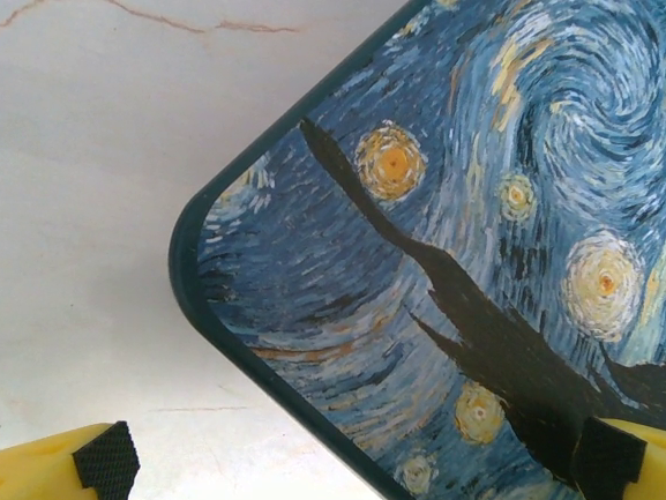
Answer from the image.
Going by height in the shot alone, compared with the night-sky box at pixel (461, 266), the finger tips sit lower.
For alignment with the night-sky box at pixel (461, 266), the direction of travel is right.
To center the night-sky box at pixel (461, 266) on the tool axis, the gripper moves 0.9 inches to the right and 1.1 inches up.
